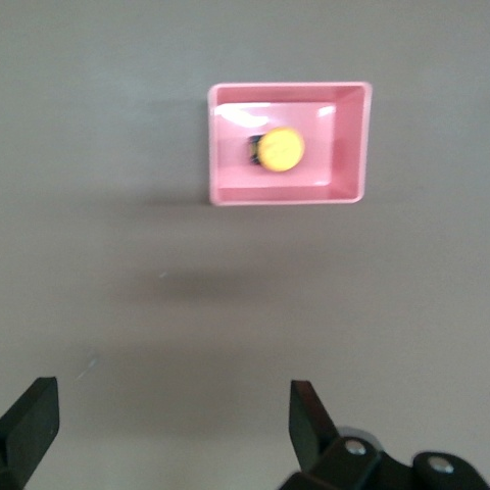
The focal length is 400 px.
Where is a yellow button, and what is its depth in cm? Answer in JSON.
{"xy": [281, 147], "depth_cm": 35.5}
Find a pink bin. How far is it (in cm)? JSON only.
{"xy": [329, 112], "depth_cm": 42.4}
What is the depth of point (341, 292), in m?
0.476
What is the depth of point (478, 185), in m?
0.448
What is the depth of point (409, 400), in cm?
51.6
